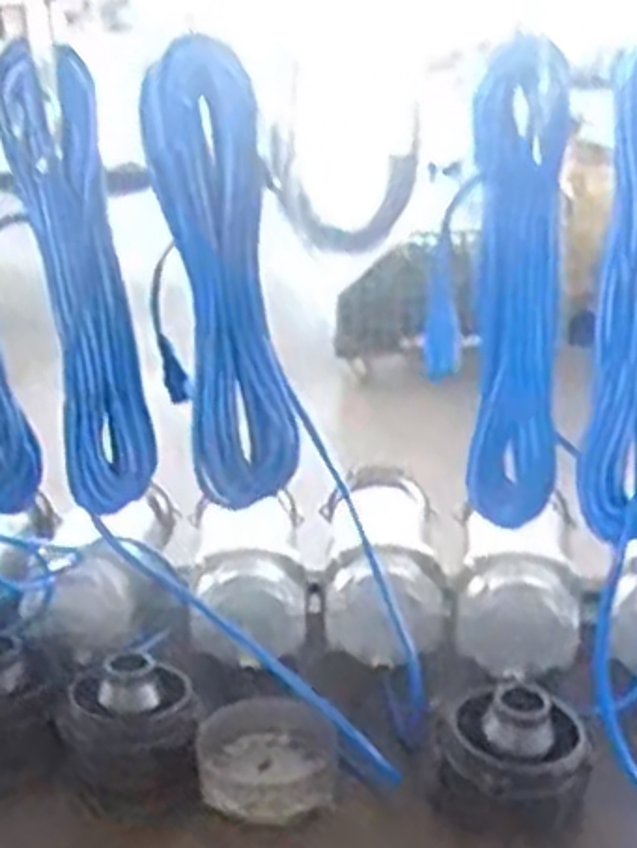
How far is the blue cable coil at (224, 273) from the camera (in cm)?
93.4
